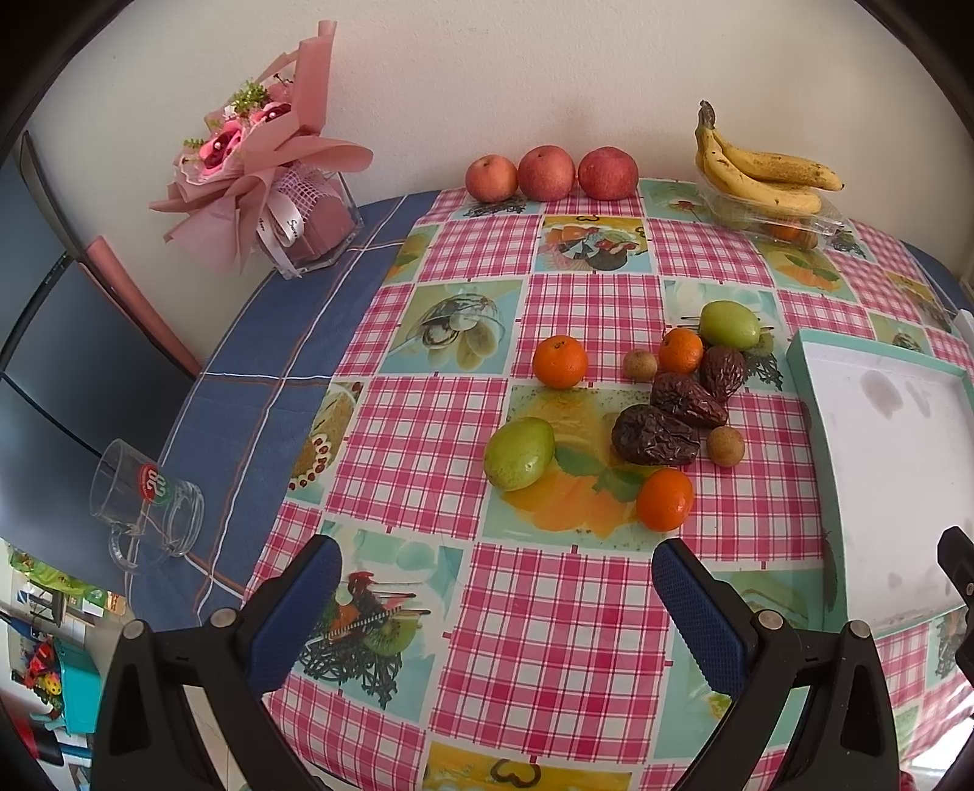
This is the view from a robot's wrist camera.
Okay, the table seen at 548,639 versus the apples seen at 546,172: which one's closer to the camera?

the table

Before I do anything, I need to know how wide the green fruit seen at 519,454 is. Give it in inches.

2.0in

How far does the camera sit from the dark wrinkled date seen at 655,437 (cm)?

20.5cm

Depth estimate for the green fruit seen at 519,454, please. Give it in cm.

21.5cm

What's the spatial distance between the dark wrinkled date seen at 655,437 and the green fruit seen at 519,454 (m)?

0.081m

